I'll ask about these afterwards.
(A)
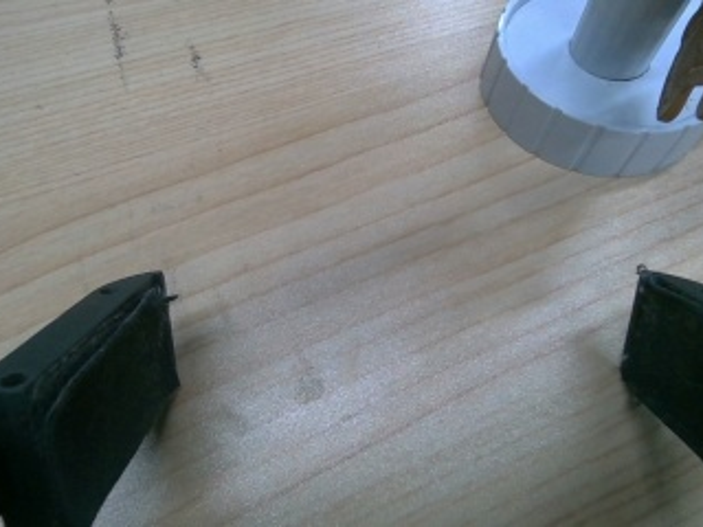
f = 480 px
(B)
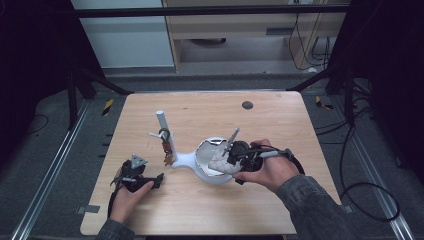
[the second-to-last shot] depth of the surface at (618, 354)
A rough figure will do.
~0.10 metres

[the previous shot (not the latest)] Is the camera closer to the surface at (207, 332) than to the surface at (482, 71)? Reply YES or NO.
YES

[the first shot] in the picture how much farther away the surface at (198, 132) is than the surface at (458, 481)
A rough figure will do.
~0.04 metres

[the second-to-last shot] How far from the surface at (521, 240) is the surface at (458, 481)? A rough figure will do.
~0.06 metres

